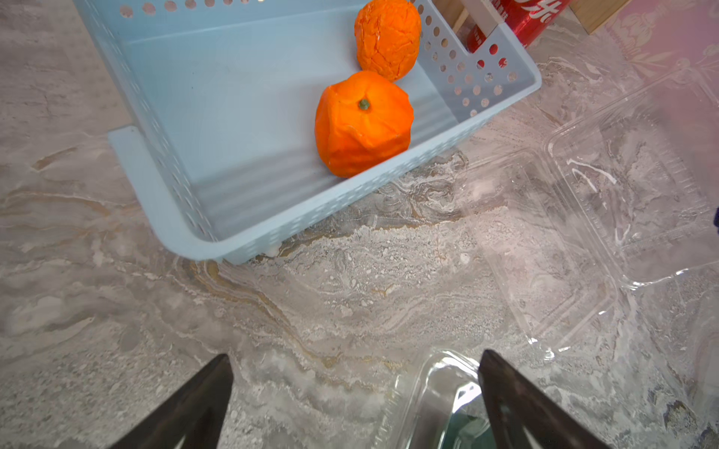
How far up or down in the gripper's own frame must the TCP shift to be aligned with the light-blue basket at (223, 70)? up by 10 centimetres
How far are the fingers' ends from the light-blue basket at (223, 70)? ~24 centimetres
